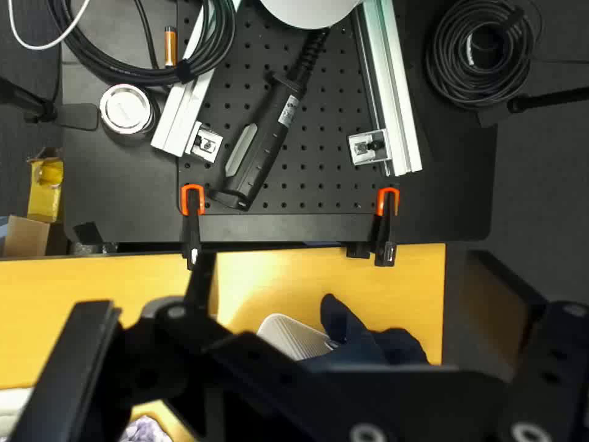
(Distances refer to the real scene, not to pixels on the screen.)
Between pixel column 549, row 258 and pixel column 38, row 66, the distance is 186 centimeters.
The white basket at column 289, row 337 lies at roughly 72 centimeters from the camera.
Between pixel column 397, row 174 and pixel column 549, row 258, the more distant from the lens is pixel column 549, row 258.
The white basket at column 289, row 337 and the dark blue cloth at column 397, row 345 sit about 18 centimeters from each other.
